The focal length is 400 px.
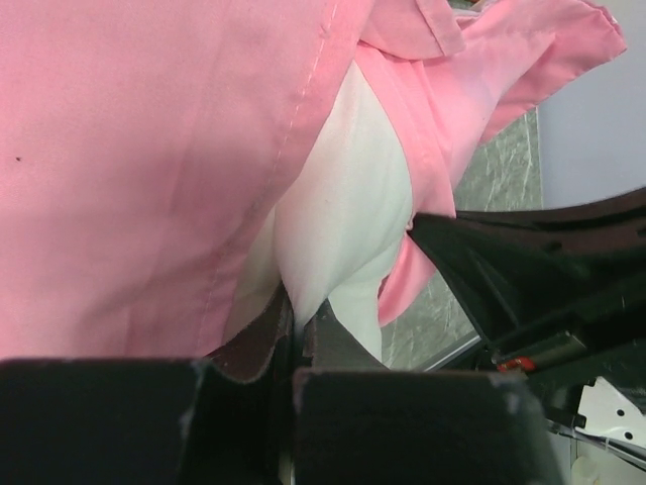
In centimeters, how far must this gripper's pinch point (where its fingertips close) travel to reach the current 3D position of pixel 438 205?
8.7

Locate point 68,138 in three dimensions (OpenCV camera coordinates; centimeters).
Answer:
(-7.5, -3.1, 11.5)

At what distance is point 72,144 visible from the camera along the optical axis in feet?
0.38

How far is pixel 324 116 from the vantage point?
134mm

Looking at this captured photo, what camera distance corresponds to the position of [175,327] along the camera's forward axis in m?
0.14

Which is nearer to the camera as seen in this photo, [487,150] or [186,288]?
[186,288]

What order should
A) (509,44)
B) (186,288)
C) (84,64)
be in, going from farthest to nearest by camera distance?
(509,44), (186,288), (84,64)

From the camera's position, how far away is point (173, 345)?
13.8 cm

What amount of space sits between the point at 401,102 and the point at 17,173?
0.447ft

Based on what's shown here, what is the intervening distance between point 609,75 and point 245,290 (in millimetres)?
717

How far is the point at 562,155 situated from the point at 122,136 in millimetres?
749

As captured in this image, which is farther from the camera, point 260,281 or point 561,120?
point 561,120

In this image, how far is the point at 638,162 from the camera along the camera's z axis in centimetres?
60.2

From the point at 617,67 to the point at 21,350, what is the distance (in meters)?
0.78

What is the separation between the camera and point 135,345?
135 mm

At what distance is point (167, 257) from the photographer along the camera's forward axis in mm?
131

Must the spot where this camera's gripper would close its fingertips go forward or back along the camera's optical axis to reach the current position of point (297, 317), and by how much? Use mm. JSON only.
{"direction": "back", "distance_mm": 40}

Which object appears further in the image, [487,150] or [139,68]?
[487,150]

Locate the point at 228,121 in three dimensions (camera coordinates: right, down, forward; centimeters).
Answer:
(-3.0, -4.0, 12.9)

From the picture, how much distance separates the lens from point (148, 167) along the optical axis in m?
0.12

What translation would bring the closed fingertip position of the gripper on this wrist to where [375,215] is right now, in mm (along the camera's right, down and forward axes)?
(27, -29, 4)

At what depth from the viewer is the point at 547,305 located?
0.18 m

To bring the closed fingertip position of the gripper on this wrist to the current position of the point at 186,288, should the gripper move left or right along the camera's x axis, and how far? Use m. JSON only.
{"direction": "left", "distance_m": 0.040}

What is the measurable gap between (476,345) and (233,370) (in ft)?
1.84

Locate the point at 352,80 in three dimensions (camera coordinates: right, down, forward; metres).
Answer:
(0.011, -0.061, 0.145)

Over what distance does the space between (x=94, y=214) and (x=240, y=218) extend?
45 millimetres

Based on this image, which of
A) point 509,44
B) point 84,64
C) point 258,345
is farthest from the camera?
point 509,44
